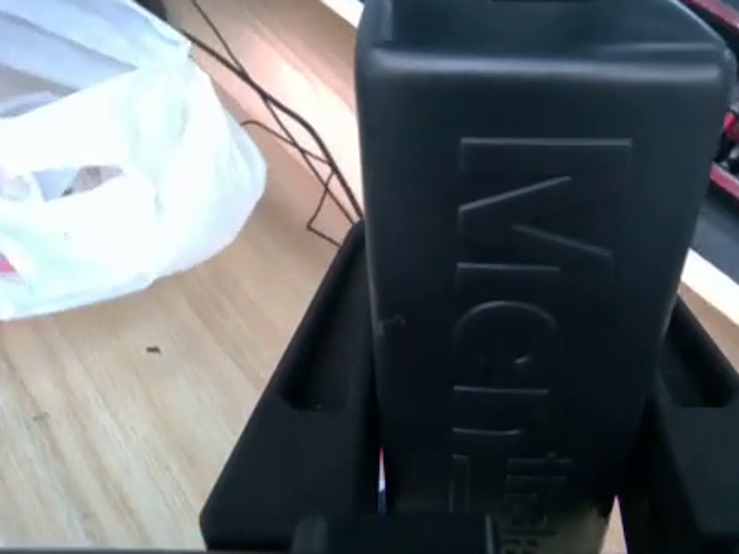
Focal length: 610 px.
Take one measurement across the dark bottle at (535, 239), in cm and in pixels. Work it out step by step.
Real span ~ 3.4 cm
Edge pixels: (367, 239), (690, 239)
Apparent span = 690 - 367 = 323 px
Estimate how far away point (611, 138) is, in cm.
5.6
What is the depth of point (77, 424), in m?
0.221
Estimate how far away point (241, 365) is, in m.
0.308
